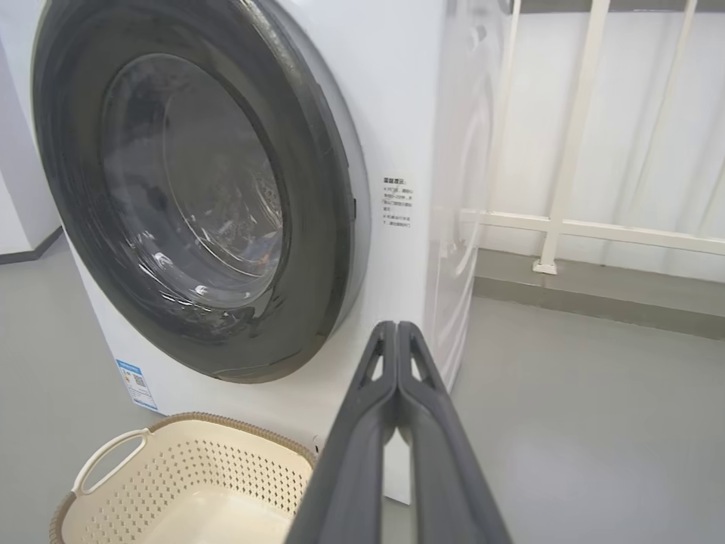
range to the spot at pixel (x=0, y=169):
132.5 centimetres.
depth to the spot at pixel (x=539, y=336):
97.8 centimetres.
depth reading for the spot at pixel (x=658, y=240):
96.7 centimetres.
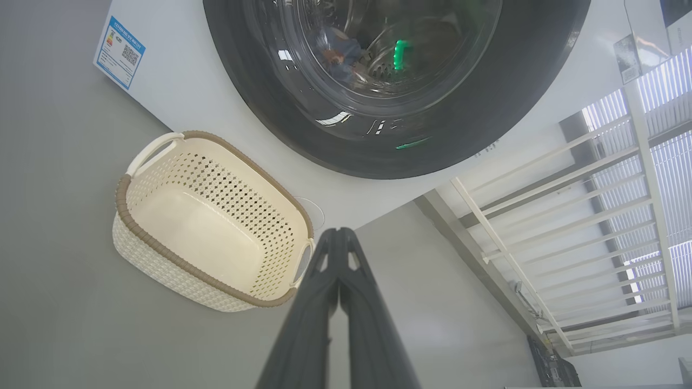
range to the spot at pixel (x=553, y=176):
136.5 centimetres.
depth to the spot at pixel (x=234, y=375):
40.9 centimetres.
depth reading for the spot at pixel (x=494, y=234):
162.7 centimetres.
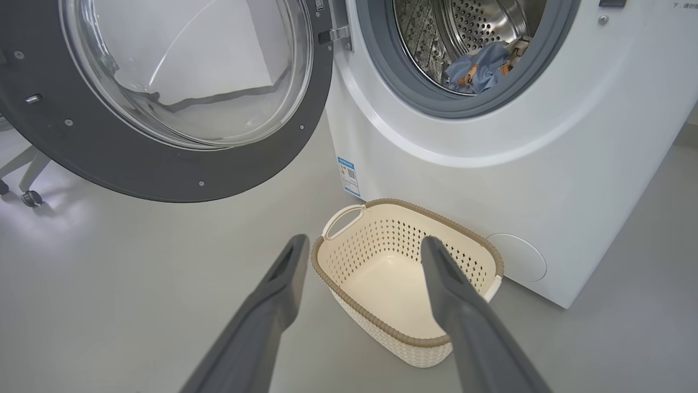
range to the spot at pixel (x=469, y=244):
46.7 centimetres.
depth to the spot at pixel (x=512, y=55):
48.2 centimetres.
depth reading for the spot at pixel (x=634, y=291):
47.0 centimetres.
